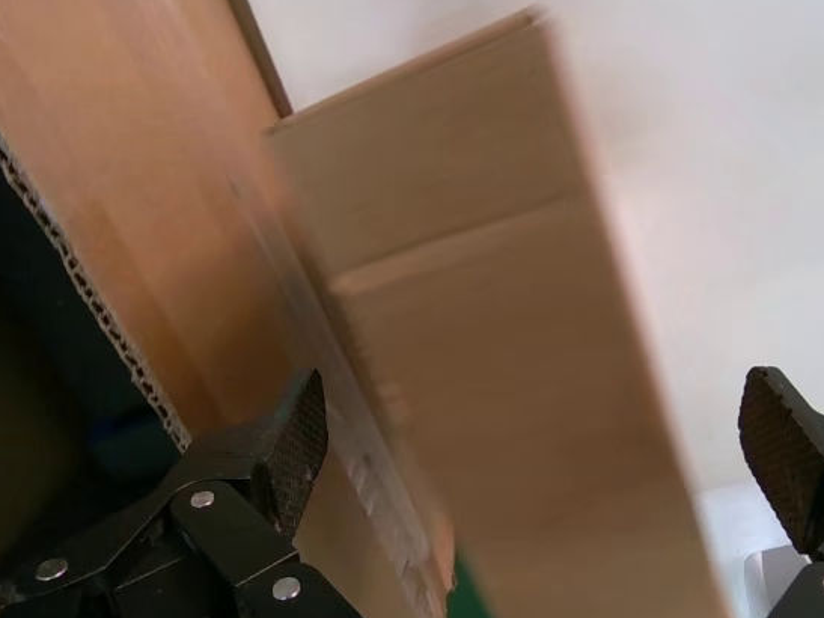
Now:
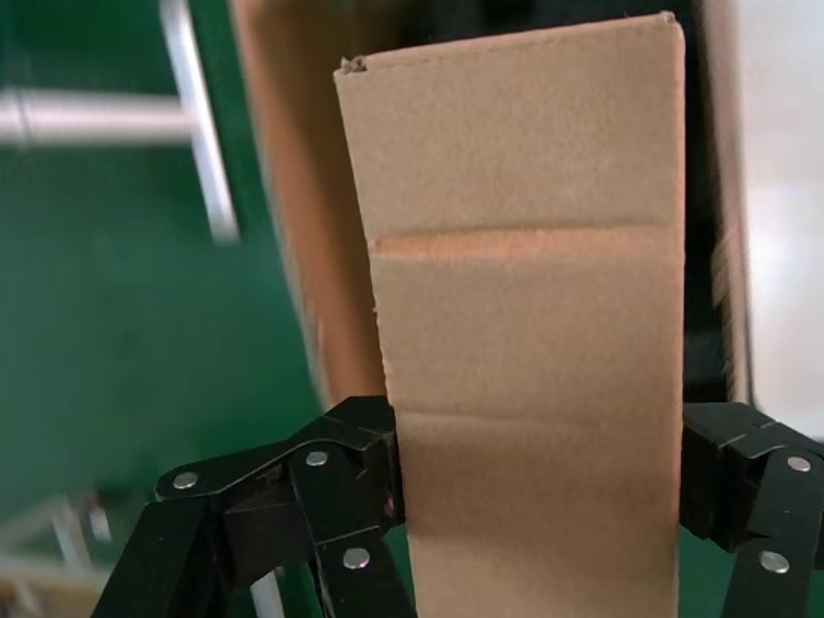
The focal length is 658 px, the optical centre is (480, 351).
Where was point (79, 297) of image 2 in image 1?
out of view
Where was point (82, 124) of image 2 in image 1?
out of view
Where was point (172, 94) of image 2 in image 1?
out of view
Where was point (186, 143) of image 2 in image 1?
out of view
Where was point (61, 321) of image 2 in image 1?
out of view
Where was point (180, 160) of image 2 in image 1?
out of view
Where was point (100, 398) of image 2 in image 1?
out of view
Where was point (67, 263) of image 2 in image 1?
out of view
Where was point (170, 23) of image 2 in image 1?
out of view
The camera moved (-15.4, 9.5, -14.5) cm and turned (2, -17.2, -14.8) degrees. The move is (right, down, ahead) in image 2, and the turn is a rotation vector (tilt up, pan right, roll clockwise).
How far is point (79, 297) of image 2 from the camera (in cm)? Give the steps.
Match in image 1: out of view, so can't triangulate
Depth ~ 168.7 cm
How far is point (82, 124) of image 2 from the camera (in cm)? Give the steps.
Match in image 1: out of view, so can't triangulate
Depth ~ 116.4 cm
